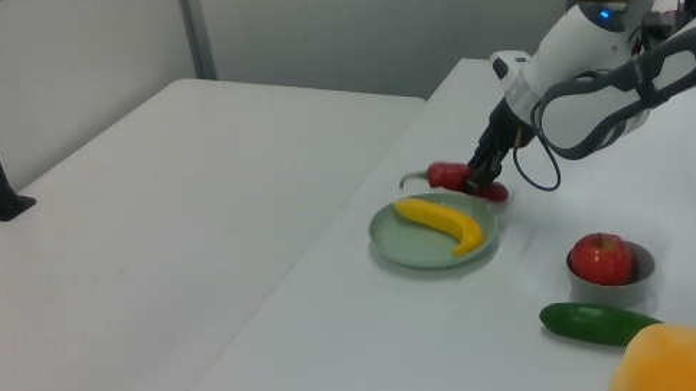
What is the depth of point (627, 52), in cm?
116.7
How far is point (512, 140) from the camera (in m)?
1.299
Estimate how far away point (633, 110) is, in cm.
107.0
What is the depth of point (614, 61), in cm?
116.1
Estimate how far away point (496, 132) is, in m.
1.301
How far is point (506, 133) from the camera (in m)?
1.292
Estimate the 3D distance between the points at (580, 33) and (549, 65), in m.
0.062
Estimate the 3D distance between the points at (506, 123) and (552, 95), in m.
0.164
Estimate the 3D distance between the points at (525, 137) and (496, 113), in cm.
5.6
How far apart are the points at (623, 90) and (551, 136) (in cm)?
11.1
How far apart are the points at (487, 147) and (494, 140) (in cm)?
1.6
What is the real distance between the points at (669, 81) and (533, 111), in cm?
24.8
